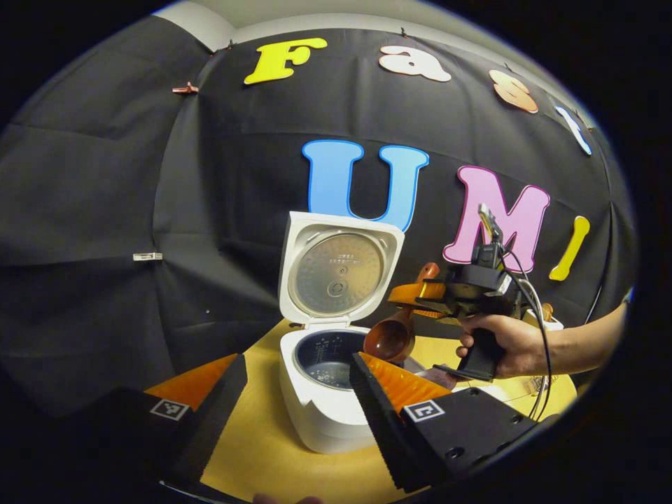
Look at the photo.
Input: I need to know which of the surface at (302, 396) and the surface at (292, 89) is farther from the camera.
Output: the surface at (292, 89)
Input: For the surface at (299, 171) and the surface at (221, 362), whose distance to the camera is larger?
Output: the surface at (299, 171)
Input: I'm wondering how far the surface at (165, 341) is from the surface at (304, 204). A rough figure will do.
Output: roughly 0.68m
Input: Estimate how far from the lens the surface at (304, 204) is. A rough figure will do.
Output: roughly 0.59m
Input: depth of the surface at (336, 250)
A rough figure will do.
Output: roughly 0.40m
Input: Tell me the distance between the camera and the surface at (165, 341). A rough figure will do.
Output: roughly 0.53m
